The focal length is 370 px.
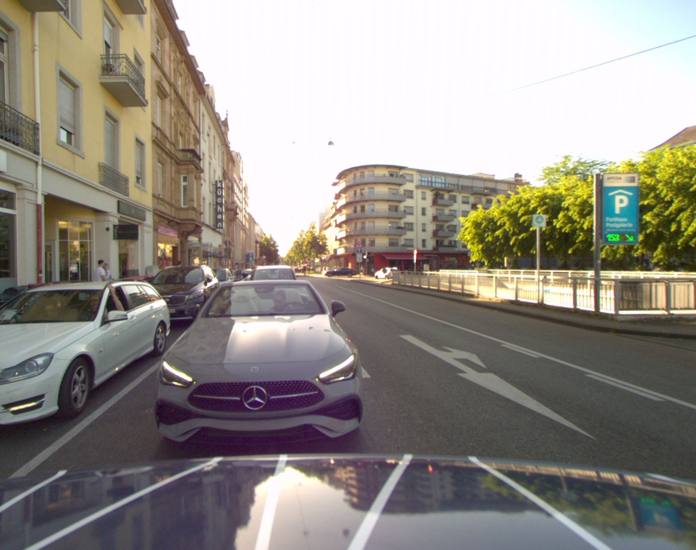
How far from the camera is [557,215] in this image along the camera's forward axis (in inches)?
1160

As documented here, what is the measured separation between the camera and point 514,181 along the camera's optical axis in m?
80.9

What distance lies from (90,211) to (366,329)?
35.5 feet

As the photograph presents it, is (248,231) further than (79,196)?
Yes

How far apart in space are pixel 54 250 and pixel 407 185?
195 feet

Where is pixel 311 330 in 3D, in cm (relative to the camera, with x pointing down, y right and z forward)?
(60, -42, 405)

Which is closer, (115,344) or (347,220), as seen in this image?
(115,344)

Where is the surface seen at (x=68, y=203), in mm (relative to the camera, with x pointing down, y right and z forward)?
(-2252, -8785, 10200)

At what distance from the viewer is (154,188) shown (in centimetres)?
1782

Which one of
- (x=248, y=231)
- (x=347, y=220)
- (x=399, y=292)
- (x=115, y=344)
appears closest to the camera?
(x=115, y=344)

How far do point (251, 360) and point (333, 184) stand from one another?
74.8m

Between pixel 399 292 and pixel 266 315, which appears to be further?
pixel 399 292

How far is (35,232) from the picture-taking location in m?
8.58

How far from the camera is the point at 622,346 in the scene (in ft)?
29.3

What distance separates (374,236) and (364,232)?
6.69 ft

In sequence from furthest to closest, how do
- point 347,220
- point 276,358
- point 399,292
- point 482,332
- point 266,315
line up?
point 347,220 > point 399,292 > point 482,332 > point 266,315 > point 276,358

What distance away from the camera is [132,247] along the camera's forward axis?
16.3 meters

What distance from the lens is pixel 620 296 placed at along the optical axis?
35.6 ft

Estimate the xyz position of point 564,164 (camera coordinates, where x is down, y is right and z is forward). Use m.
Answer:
(-12.35, 23.55, 46.07)

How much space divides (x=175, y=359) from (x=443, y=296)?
17.1 meters

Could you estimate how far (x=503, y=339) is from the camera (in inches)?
358

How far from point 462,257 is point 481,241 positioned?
3957 centimetres

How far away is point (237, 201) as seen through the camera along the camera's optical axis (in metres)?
53.3
